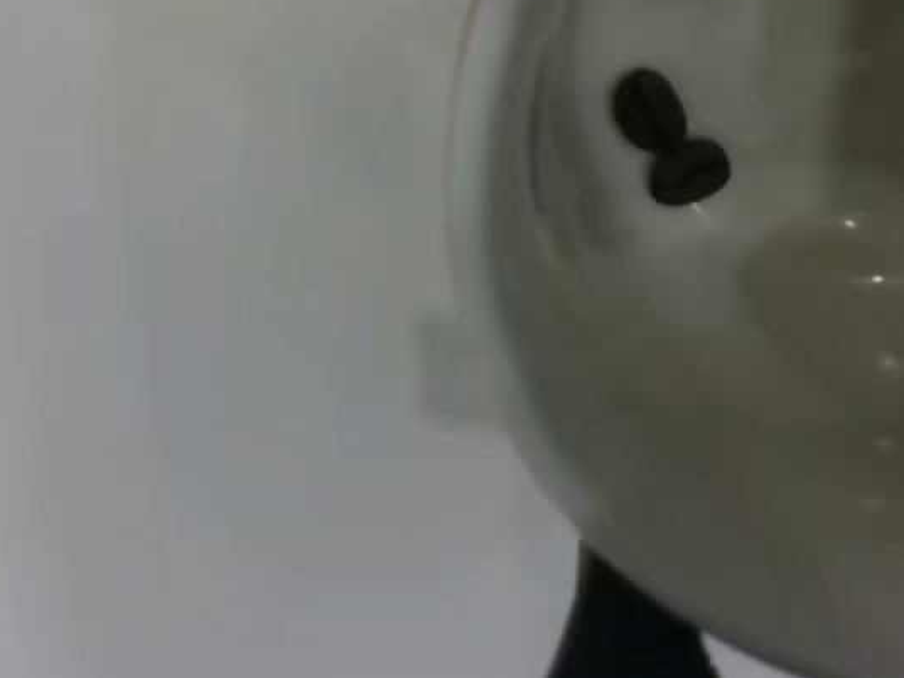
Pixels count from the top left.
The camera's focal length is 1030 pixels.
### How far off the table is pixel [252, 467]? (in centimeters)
Its height is 0.0 cm.

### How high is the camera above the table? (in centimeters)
It's 17.1 cm up.

